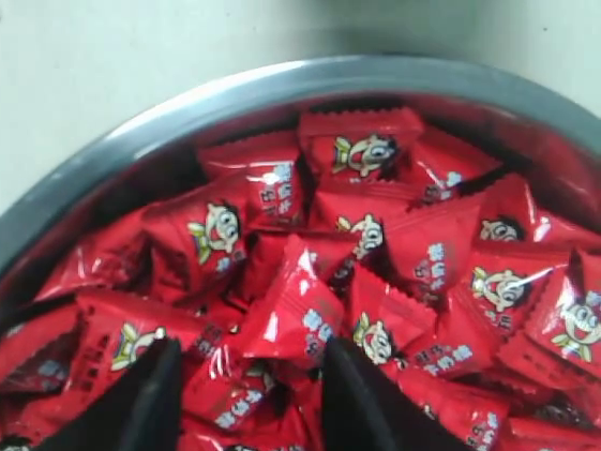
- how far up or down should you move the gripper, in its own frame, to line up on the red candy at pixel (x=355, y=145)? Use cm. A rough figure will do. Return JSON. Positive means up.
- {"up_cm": 5}
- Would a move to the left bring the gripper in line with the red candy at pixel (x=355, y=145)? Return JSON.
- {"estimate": false}
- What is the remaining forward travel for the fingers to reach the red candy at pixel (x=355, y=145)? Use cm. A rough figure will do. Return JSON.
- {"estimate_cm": 3}
